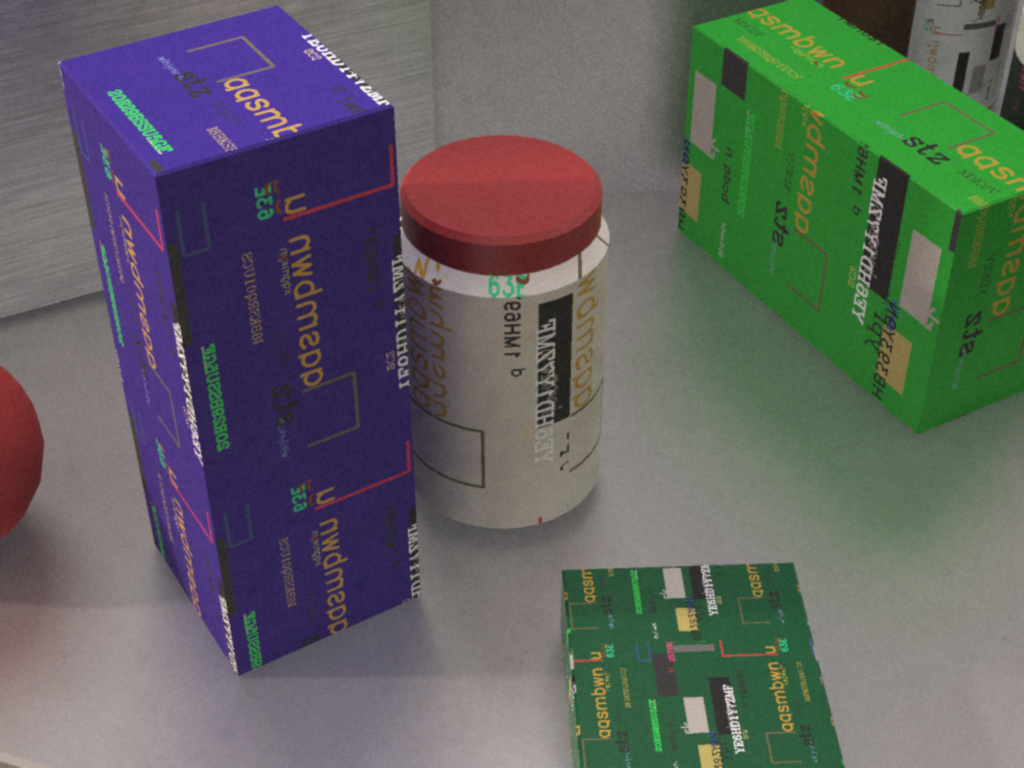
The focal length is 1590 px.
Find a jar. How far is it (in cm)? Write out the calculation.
Location: (504, 328)
Edges: (499, 135), (521, 526)
Span in the image = √((521 - 499)² + (526 - 135)²) = 392 px
Real span ≈ 13.8 cm
Depth = focal length × real span / span in the image = 1590 × 13.8 / 392 = 56.0 cm
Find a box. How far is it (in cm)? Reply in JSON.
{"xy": [256, 321], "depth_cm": 44.5}
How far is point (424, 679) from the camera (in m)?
0.522
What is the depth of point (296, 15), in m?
0.657
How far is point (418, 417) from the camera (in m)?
0.556
